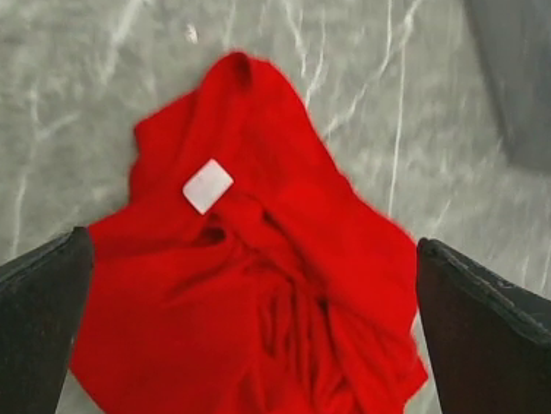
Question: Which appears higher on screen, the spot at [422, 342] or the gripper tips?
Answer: In the camera image, the gripper tips appear higher than the spot at [422, 342].

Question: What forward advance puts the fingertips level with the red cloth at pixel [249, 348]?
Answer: The red cloth at pixel [249, 348] is 4.7 centimeters ahead.

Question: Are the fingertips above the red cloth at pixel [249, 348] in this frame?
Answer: Yes.

